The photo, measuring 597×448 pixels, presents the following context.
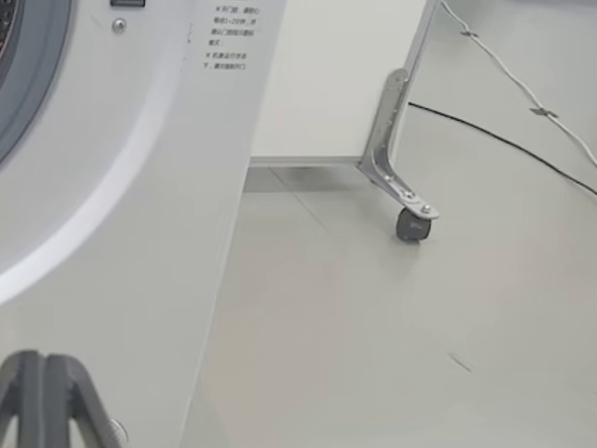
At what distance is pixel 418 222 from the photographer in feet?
4.10

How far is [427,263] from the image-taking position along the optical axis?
1208 millimetres

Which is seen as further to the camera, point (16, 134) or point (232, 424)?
point (232, 424)

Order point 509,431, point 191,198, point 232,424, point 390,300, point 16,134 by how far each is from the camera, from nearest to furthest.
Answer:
point 16,134
point 191,198
point 232,424
point 509,431
point 390,300

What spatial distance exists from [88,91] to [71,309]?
15.3 centimetres

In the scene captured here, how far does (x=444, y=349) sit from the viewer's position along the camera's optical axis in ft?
3.32

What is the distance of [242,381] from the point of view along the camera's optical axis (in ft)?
2.74

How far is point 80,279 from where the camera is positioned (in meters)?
0.46

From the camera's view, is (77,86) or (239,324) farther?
(239,324)

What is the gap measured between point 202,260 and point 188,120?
0.364ft

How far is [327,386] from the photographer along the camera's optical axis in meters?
0.88

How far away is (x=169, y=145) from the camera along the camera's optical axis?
441 millimetres

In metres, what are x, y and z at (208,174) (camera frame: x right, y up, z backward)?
(-0.057, 0.032, -0.466)

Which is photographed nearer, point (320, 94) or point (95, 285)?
point (95, 285)

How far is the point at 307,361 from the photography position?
2.979 ft

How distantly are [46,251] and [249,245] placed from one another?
2.234ft

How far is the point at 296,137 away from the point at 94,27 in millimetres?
866

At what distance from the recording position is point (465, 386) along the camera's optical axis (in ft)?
3.12

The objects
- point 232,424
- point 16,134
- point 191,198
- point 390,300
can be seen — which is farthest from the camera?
point 390,300

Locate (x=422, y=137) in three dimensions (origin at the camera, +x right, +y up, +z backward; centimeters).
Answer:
(25.7, 18.3, -172.2)

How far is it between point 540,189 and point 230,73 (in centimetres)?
125.0

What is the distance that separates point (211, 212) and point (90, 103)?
0.12 metres

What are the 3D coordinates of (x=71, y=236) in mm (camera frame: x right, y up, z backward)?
(-144, -7, -444)
